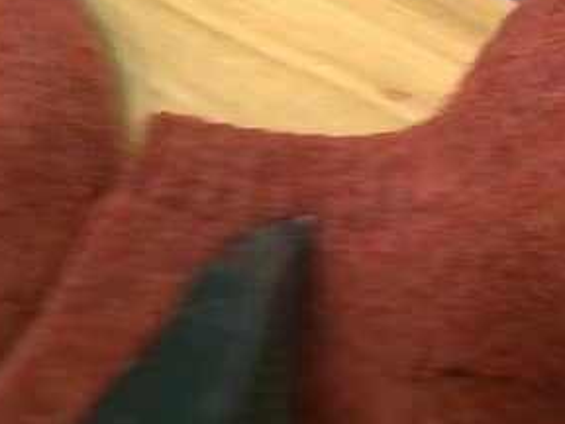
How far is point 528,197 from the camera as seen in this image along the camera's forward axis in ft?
0.29

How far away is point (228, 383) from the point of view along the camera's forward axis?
0.07 meters

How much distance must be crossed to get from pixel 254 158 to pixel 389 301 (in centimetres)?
2.7

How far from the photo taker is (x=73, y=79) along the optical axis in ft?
0.38

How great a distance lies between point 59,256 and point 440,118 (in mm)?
56

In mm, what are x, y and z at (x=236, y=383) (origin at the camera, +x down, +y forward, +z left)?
(15, 68, 4)

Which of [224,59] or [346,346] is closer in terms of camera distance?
[346,346]

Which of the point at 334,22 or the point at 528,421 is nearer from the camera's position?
the point at 528,421

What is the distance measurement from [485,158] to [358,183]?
0.056 ft

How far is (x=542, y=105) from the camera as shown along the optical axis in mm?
92

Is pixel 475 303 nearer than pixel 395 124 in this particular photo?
Yes

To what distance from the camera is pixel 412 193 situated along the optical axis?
0.309ft

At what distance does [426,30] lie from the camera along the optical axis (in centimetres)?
12.0

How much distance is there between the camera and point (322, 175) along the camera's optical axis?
102mm

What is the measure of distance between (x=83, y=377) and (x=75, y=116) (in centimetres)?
3.6

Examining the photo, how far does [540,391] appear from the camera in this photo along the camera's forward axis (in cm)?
8.5

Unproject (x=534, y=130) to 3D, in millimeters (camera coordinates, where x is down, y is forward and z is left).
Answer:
(-10, 91, -31)

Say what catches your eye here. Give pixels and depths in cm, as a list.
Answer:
- rust-red sock (452, 277): 8.8 cm
